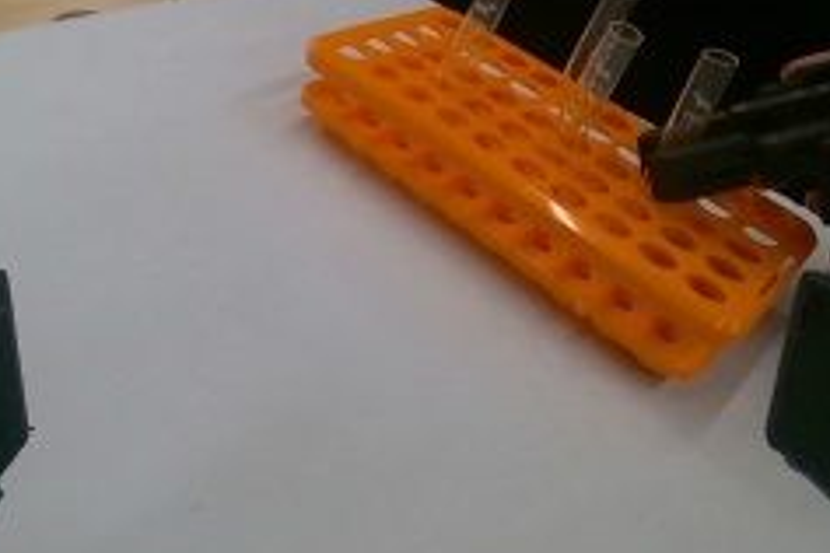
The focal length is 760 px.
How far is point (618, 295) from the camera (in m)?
0.328
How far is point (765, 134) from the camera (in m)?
0.322
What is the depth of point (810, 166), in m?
0.307
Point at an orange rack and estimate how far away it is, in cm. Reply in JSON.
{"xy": [674, 274], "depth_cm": 30.5}
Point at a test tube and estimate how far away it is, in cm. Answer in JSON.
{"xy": [716, 68], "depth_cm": 30.9}
